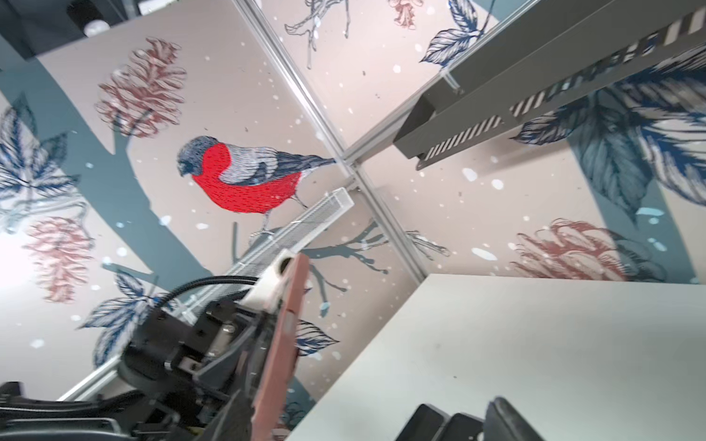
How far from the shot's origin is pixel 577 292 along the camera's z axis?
53.9 centimetres

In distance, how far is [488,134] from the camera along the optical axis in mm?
384

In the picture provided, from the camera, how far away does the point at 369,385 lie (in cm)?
70.0

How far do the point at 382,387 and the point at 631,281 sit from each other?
1.617ft

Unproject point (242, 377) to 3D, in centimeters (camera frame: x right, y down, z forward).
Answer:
(-8.8, 11.9, 25.8)

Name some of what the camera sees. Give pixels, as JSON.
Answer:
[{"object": "pink phone case", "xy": [280, 359]}]

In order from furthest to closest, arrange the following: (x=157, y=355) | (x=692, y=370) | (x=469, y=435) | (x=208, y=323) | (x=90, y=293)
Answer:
(x=90, y=293), (x=469, y=435), (x=692, y=370), (x=157, y=355), (x=208, y=323)

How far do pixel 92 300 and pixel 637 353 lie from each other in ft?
3.162

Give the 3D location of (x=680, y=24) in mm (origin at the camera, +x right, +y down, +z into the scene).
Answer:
(248, -139, 233)

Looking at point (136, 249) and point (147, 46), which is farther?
point (147, 46)

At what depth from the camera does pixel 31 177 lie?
0.679 m

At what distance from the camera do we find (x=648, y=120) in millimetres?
387

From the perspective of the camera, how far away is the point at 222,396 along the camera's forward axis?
267 millimetres

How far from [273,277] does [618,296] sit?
52.5 cm

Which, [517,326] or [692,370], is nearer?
[692,370]

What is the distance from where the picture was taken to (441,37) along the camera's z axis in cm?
54.5

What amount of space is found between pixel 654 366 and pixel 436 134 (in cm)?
38.3

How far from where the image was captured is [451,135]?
417 millimetres
